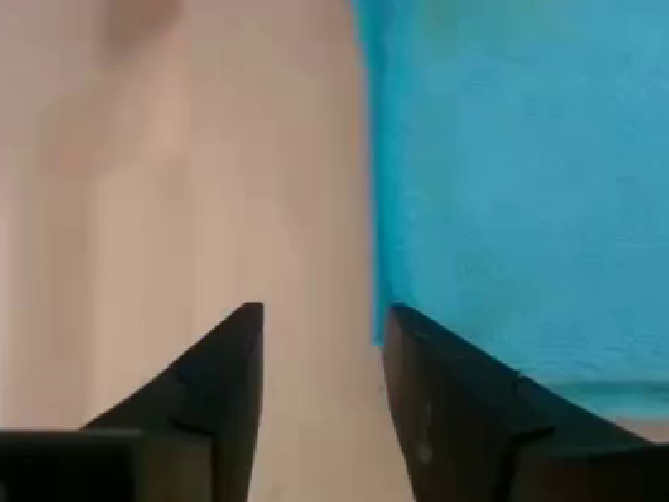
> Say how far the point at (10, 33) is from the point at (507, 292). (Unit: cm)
27.6 centimeters
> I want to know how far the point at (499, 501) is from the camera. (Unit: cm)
6.5 centimeters
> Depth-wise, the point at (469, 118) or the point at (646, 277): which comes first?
the point at (646, 277)
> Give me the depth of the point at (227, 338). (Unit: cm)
8.5 centimeters
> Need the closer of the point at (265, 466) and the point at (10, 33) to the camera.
the point at (265, 466)
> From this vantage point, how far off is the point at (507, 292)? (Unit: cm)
16.9 centimeters
